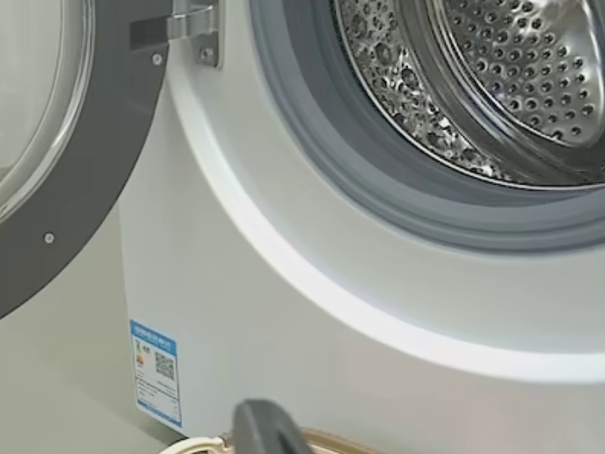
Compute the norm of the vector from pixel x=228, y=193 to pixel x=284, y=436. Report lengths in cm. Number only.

50.6

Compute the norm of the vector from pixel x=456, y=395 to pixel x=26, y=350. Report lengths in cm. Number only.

59.9

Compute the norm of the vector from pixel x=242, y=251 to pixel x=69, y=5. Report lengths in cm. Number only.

22.2

